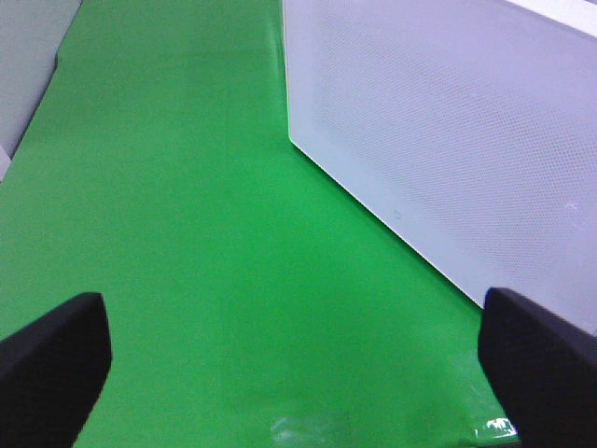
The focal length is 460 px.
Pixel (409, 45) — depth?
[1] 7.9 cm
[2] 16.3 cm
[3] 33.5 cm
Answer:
3
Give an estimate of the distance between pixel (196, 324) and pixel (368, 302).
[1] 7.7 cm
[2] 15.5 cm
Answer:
2
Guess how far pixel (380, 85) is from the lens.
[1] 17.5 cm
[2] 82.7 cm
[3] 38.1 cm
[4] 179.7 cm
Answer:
3
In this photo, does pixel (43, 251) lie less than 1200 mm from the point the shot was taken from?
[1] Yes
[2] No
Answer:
1
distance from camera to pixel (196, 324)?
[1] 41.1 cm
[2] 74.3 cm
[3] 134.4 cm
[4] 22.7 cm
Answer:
1
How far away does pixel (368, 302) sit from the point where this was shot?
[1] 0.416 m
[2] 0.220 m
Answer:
1
